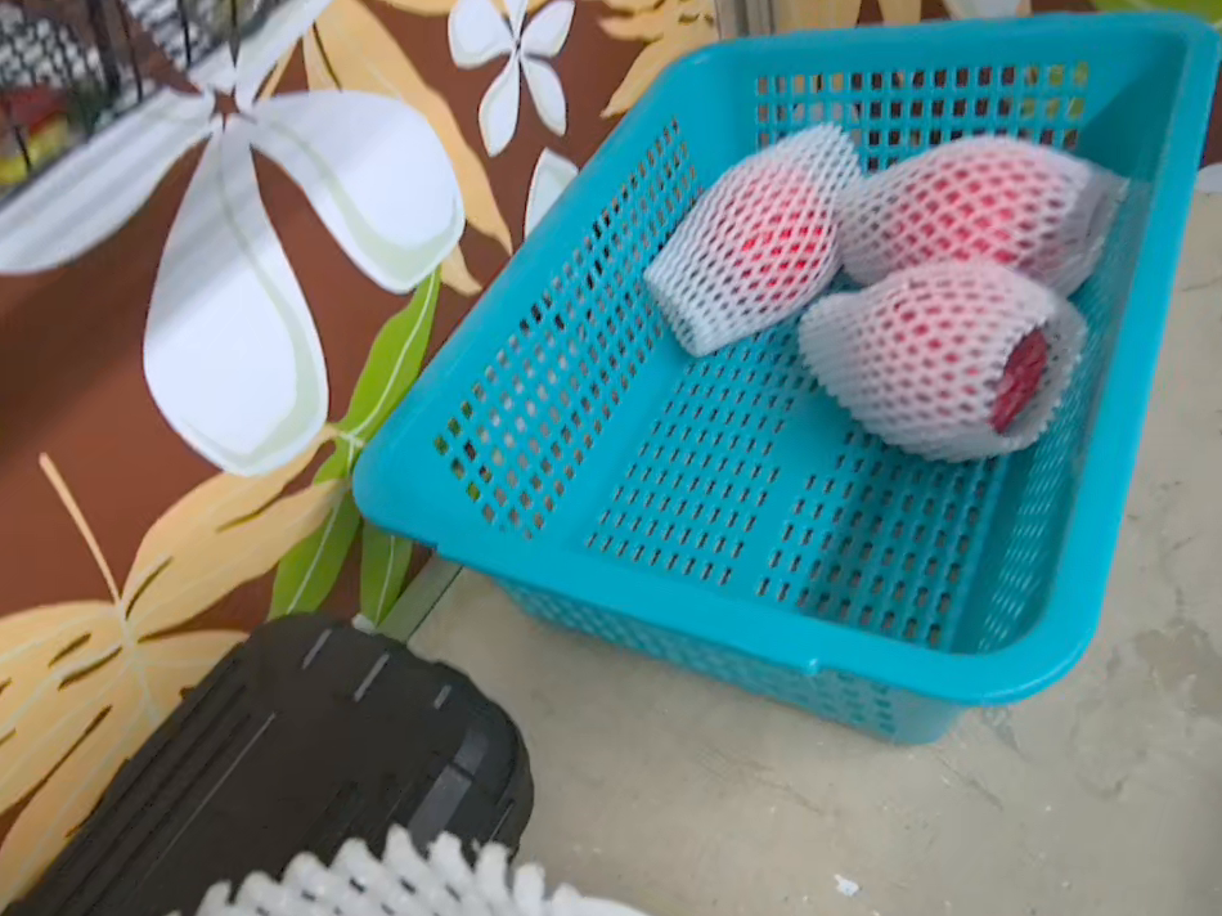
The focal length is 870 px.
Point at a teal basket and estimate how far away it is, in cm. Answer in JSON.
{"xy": [669, 494], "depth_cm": 43.5}
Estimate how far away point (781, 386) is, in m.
0.458
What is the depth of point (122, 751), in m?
0.366
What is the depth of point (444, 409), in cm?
37.3
